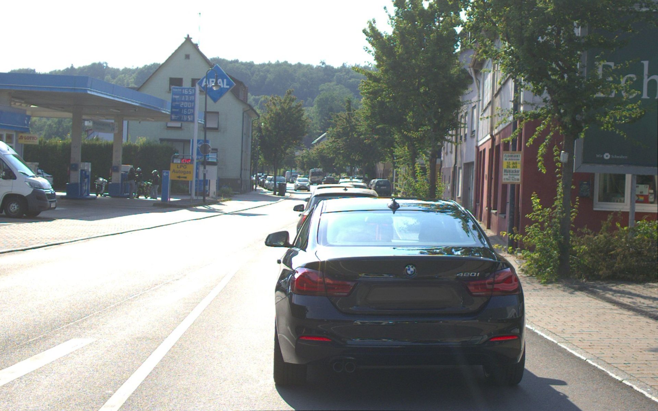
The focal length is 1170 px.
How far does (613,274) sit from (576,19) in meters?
3.95

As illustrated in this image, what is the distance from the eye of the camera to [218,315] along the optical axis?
13.4 metres

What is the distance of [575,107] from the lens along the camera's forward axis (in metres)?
16.7

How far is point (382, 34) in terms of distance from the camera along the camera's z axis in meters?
36.0

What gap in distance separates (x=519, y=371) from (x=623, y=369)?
236 centimetres

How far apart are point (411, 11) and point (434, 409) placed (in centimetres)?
2953

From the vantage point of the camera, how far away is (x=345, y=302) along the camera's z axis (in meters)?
7.52

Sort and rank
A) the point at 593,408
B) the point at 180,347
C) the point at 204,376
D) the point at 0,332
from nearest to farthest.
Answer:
1. the point at 593,408
2. the point at 204,376
3. the point at 180,347
4. the point at 0,332

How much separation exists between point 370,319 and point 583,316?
6488 mm

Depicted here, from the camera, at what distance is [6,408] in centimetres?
782

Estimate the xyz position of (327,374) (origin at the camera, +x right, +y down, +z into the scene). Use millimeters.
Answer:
(7, 1096, 7471)

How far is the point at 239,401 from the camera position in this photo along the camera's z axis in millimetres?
8143

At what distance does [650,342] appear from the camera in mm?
11224

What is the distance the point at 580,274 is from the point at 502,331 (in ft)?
35.9

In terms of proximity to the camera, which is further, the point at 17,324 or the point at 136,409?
the point at 17,324

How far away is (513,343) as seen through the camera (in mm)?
7505

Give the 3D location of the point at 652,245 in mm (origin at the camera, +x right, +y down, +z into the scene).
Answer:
(4925, 656, 17772)

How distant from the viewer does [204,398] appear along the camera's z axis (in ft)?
27.0

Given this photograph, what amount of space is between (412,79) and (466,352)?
28.5m

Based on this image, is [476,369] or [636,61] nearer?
[476,369]

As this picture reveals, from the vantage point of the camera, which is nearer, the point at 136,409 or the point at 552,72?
the point at 136,409

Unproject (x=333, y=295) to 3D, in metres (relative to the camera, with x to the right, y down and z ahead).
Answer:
(0.04, 0.61, 7.57)

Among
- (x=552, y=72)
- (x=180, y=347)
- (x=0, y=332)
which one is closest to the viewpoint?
(x=180, y=347)
